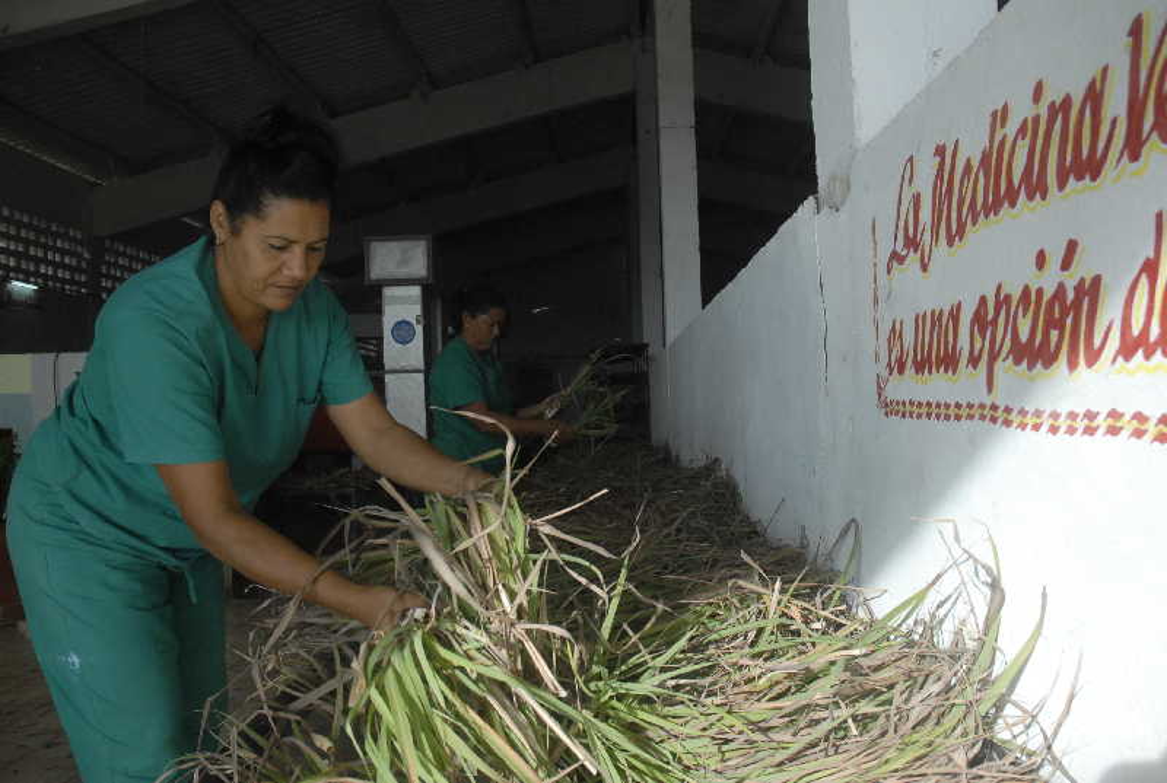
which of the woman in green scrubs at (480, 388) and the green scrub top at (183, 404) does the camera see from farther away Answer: woman in green scrubs
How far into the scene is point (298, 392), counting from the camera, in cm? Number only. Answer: 230.5
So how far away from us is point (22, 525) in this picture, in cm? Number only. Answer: 210.3
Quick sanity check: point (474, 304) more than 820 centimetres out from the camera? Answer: No
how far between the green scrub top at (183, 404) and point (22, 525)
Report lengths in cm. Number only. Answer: 41.0
